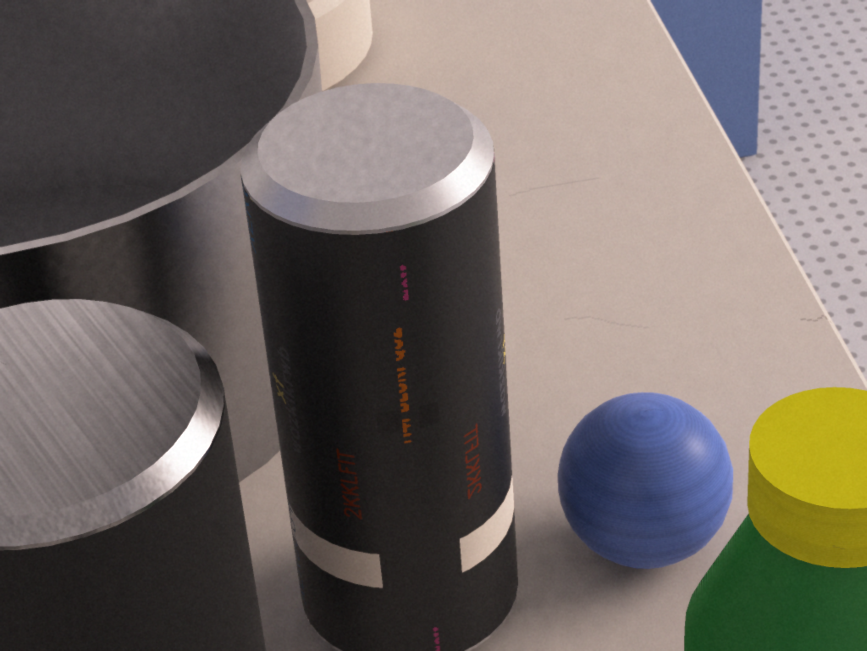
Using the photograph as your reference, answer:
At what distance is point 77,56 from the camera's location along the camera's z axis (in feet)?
2.12

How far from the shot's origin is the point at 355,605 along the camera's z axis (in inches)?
19.49

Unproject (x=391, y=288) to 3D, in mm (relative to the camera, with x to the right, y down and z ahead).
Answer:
(-9, -7, 436)

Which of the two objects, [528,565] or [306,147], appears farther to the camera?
[528,565]

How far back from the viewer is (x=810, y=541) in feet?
1.13

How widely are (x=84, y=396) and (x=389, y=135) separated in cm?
8.3

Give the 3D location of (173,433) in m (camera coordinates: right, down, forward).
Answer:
(-0.050, 0.021, 0.412)

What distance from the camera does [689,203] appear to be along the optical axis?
652 millimetres

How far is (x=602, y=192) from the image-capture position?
25.96 inches

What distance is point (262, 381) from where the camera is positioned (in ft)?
1.82

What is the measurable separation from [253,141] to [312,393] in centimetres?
5.5

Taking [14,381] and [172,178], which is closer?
[14,381]

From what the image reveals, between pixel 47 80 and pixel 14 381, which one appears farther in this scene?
pixel 47 80

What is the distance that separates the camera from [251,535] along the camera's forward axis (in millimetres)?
549

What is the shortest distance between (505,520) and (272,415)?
0.303 feet

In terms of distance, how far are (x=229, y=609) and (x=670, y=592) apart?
5.16 inches

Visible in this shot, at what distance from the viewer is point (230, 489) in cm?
43.0

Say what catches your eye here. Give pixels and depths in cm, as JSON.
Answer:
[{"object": "can", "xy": [387, 364], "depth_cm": 44.8}]
